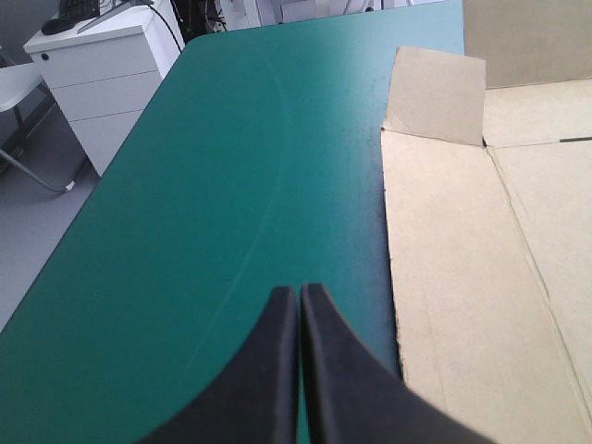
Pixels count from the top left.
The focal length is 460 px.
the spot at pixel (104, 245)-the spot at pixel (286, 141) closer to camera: spot at pixel (104, 245)
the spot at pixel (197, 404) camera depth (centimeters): 6.8
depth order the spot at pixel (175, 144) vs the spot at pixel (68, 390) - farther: spot at pixel (175, 144)
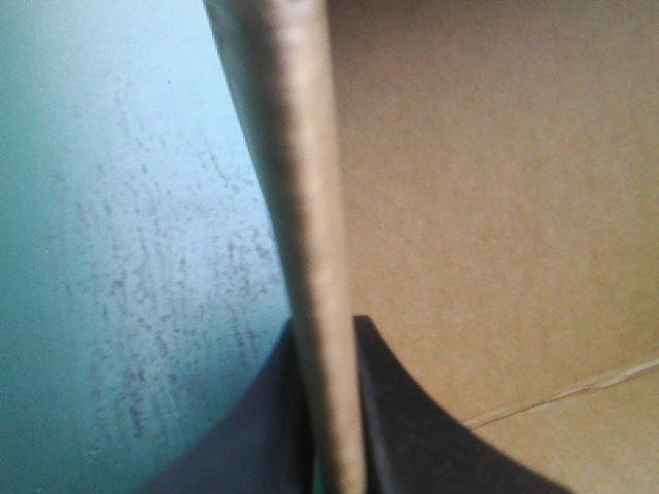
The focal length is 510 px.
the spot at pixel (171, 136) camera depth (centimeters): 37.1
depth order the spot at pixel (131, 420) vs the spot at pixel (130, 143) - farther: spot at pixel (130, 143)
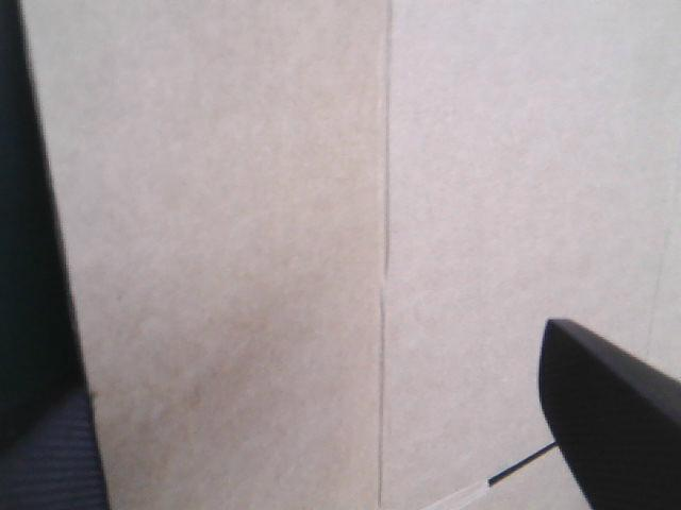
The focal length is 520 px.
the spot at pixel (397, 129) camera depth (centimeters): 16.6
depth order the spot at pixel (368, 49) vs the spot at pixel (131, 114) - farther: spot at pixel (368, 49)
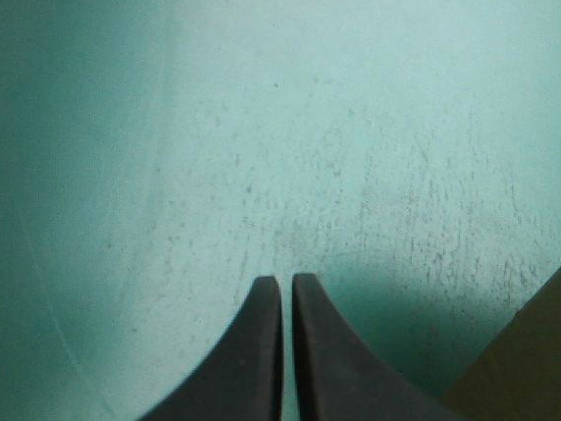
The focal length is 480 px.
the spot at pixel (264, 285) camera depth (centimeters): 11.0
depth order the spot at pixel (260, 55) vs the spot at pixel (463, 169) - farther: spot at pixel (463, 169)
